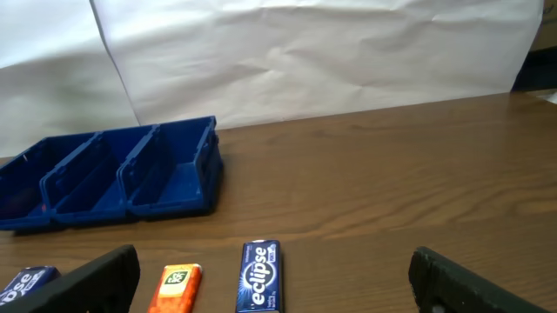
The straight-line distance between the blue pack at (259, 278) and pixel (466, 123) is 48 centimetres.
Pixel (489, 158) is at a depth of 42 centimetres.
Pixel (66, 142) lies at a distance from pixel (123, 69) of about 17 centimetres.
The distance between the lens and the blue pack at (259, 278) is 26 centimetres.
Measured from the camera, the farther of pixel (66, 142) and pixel (146, 208) is pixel (66, 142).
